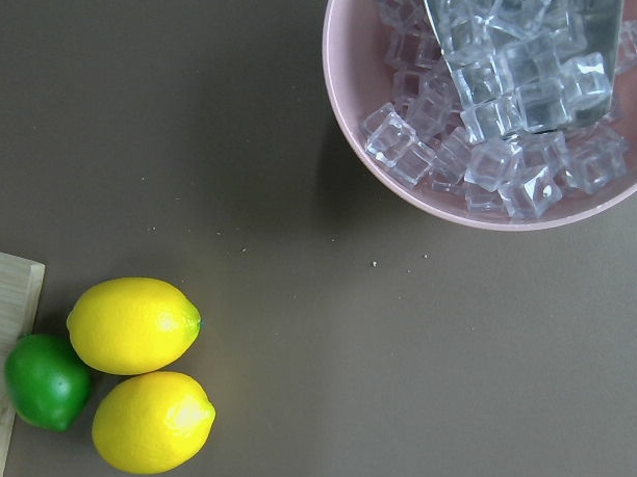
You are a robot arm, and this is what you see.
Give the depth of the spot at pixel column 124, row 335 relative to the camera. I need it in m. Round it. approximately 0.31 m
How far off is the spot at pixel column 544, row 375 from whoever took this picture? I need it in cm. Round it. approximately 34 cm
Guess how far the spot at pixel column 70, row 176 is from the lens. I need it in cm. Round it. approximately 38 cm
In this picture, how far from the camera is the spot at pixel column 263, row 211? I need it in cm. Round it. approximately 36 cm
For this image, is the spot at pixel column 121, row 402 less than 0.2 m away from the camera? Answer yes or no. no
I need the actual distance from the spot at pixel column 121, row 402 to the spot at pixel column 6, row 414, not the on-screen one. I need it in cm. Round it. approximately 13 cm
